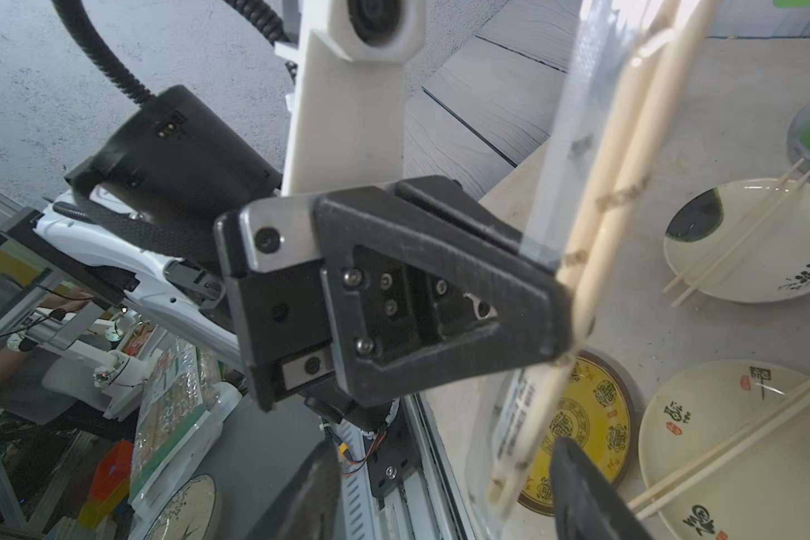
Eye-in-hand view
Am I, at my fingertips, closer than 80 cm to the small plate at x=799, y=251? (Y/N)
Y

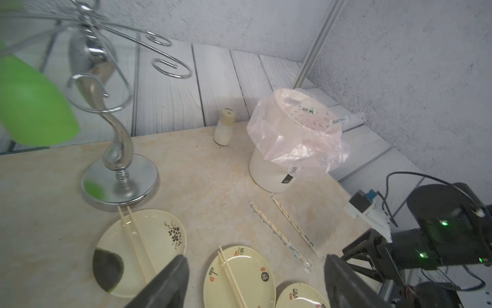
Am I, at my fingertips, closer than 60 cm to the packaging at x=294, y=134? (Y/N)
Y

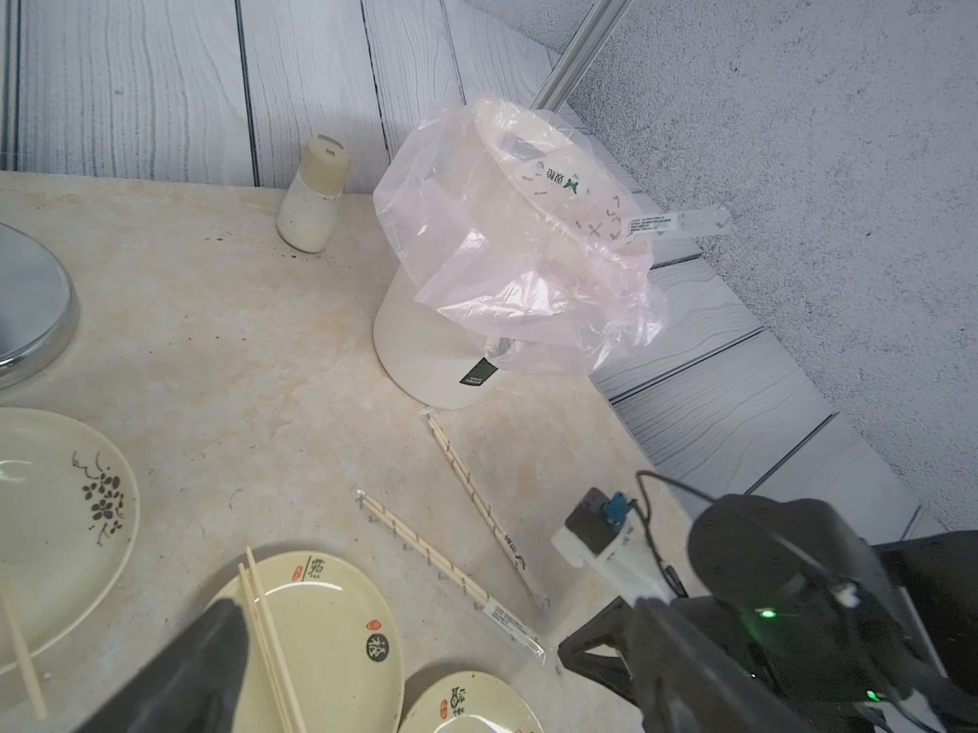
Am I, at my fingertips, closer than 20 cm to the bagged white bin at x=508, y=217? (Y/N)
N

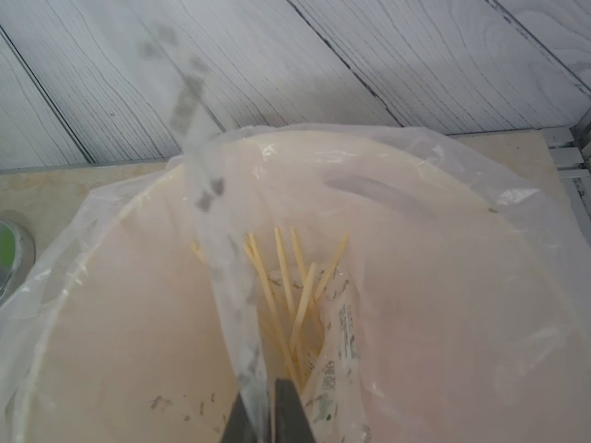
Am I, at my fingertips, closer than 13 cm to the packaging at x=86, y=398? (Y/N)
Y

